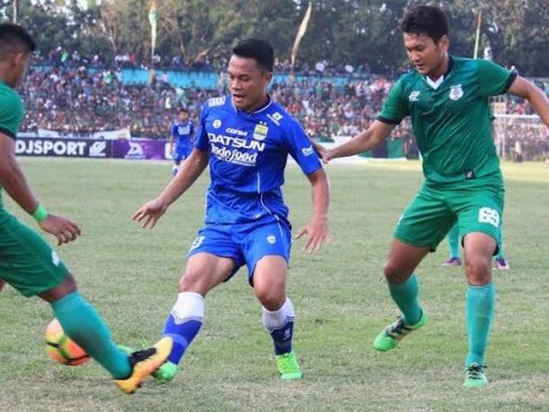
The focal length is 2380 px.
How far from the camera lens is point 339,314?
808 inches

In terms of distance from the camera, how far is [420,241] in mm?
16240

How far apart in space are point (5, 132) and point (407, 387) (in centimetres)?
345

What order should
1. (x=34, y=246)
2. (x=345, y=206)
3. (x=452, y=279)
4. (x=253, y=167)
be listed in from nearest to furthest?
(x=34, y=246) < (x=253, y=167) < (x=452, y=279) < (x=345, y=206)

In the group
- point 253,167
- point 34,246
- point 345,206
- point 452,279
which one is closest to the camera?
point 34,246

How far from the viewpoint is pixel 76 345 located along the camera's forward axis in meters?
13.9

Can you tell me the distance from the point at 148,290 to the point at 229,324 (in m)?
4.11

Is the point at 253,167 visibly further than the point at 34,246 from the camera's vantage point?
Yes

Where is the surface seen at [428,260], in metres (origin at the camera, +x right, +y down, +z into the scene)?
(1.92, 0.69, 29.82)

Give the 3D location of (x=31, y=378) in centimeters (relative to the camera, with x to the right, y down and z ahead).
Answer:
(-151, 107, 1477)

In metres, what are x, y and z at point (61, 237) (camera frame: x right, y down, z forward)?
(-1.15, 0.17, 12.82)

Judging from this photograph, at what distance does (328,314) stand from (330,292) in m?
2.77

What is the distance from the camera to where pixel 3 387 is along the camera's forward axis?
1416 centimetres

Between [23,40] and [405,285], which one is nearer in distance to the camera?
[23,40]

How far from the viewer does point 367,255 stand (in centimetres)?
3032

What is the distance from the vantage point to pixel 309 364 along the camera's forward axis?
16.1m

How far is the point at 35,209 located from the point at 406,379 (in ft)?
10.8

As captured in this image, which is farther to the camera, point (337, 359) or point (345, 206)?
point (345, 206)

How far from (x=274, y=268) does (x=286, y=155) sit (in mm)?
1048

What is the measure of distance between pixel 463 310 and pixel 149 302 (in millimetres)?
2847

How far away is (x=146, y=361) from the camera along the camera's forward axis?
44.9 ft

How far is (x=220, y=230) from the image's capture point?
15272mm

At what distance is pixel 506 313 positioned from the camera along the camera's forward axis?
68.4 feet
